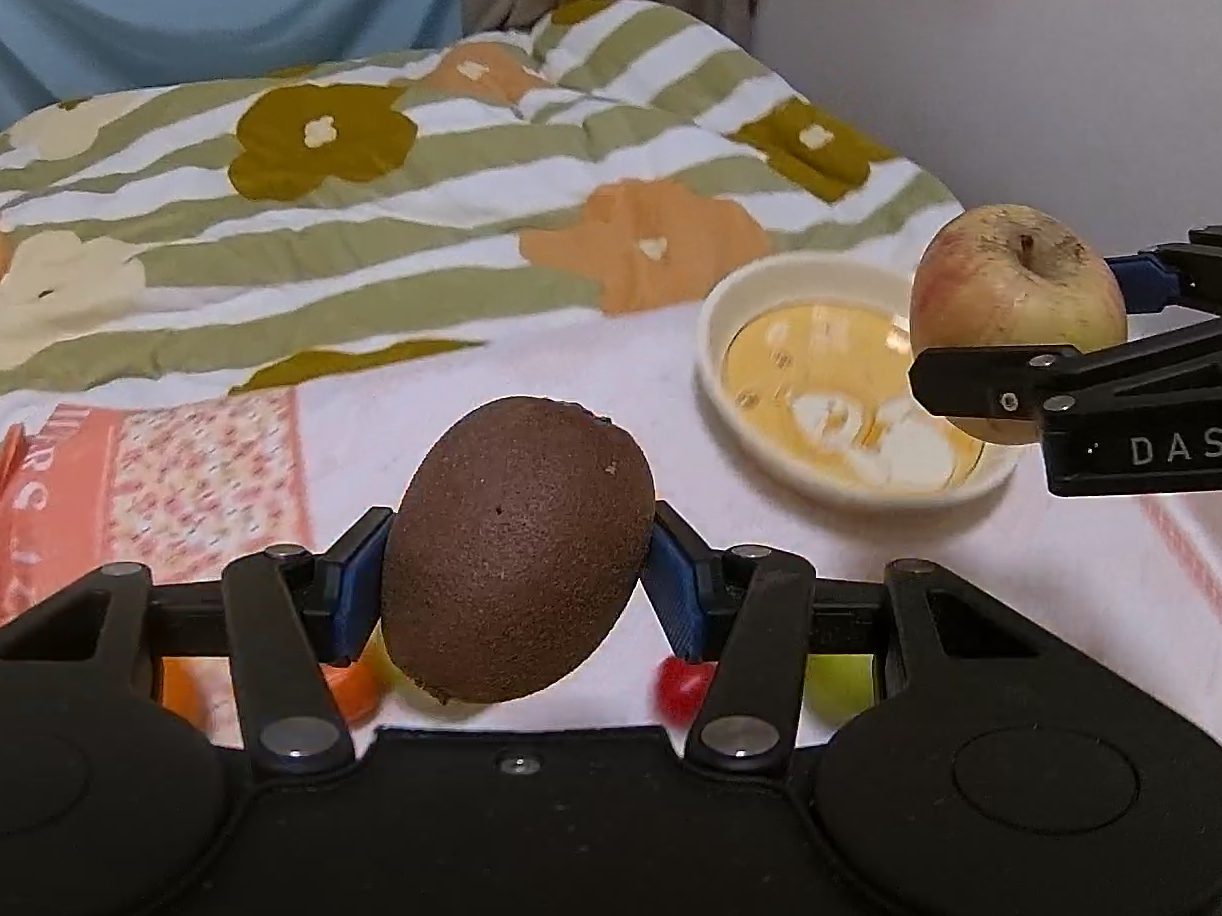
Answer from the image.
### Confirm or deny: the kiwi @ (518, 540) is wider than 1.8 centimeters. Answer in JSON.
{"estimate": true}

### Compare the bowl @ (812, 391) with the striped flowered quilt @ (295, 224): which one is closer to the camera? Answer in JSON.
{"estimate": "bowl"}

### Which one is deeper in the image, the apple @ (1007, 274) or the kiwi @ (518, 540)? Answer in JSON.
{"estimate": "apple"}

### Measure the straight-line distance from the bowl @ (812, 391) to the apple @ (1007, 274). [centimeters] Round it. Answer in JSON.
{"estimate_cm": 24}

